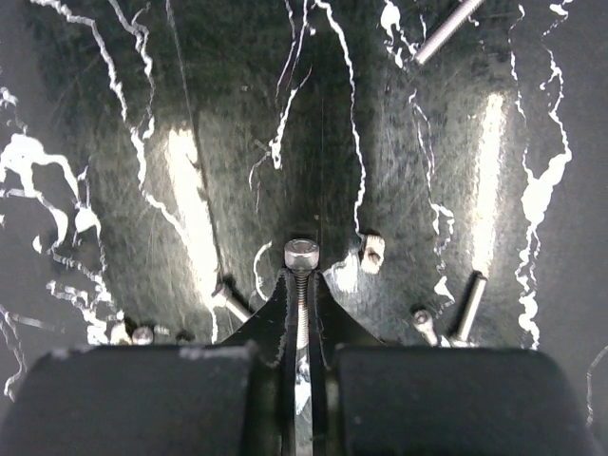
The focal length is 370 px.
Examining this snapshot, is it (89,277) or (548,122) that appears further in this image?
(89,277)

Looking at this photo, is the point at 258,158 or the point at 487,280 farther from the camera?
the point at 487,280

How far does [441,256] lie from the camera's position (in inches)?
5.92

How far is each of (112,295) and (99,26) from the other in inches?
4.03

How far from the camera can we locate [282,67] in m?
0.121

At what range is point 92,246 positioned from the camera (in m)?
0.148

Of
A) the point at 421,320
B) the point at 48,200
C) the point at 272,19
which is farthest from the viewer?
the point at 421,320

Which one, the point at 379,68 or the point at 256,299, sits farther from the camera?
the point at 256,299

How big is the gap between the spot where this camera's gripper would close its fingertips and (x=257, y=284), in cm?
2.0

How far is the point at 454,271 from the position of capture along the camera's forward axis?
153mm

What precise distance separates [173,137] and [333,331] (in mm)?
89

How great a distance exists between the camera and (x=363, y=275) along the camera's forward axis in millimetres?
154

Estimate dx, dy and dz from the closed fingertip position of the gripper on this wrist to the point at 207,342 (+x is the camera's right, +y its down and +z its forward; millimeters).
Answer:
(-43, 30, 18)

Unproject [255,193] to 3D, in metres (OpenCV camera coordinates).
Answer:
(-0.020, -0.014, 0.139)

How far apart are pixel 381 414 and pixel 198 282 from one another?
132 millimetres

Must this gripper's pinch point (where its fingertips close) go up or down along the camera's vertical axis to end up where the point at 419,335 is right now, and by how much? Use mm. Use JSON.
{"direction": "down", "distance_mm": 27}

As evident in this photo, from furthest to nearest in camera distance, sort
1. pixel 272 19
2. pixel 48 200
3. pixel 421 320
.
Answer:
pixel 421 320, pixel 48 200, pixel 272 19

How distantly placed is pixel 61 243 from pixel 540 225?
19.0 centimetres

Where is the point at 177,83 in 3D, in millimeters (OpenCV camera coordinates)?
(-43, -50, 123)

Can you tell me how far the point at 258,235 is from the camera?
5.74 inches

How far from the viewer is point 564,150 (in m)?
0.133

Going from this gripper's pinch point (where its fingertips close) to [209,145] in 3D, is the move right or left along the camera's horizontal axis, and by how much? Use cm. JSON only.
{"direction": "left", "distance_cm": 3.3}

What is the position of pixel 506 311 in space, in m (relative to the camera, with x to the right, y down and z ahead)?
(0.087, 0.035, 0.162)

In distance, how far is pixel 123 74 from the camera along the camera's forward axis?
12.2cm

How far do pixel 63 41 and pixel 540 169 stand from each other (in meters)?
0.169

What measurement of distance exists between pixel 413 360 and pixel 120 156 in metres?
0.132

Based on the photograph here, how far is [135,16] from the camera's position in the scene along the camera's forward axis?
0.377ft
